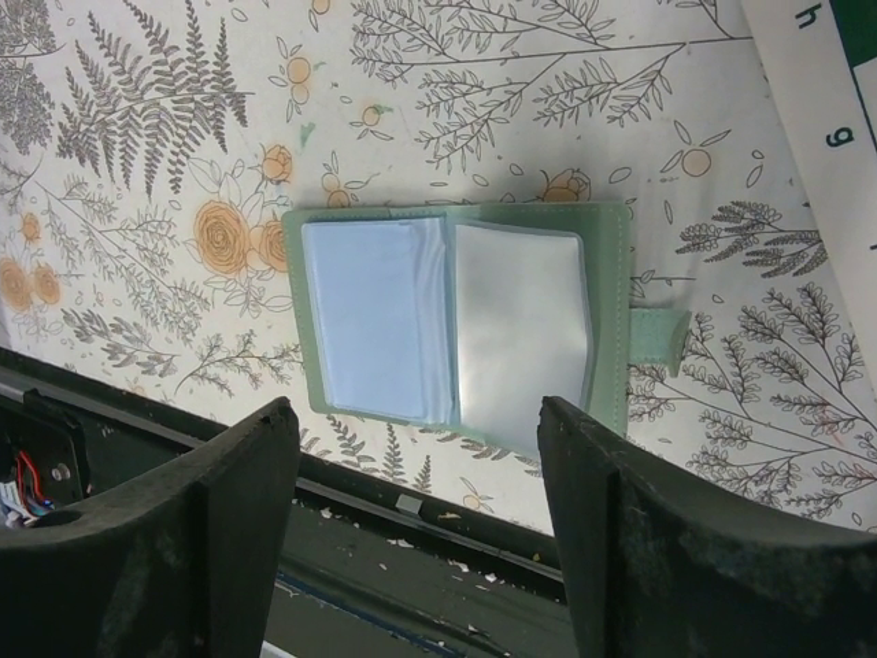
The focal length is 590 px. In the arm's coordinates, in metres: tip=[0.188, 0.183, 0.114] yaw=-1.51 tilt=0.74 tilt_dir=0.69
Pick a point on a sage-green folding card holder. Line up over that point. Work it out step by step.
Sage-green folding card holder: pixel (635, 336)
Where the gripper would land: (533, 320)
Offset right in the image ≈ 0.035 m
Offset up in the image ≈ -0.006 m
Image right, in the arm's axes = (cos(yaw), sin(yaw)) = (cos(-1.51), sin(-1.51)) = (0.061, -0.998)
Image up, in the arm's axes = (-sin(yaw), cos(yaw)) = (0.998, 0.061)
Move = offset right × image right + offset up × image up = 0.035 × (0.061, -0.998) + (-0.006) × (0.998, 0.061) = (-0.004, -0.035) m
New position = tip + move = (0.188, 0.183) + (-0.004, -0.035) = (0.184, 0.148) m
Distance to move = √((-0.004)² + (-0.035)²) = 0.035 m
Lined up before moving (within 0.02 m)? 0.035 ≥ 0.02, so no
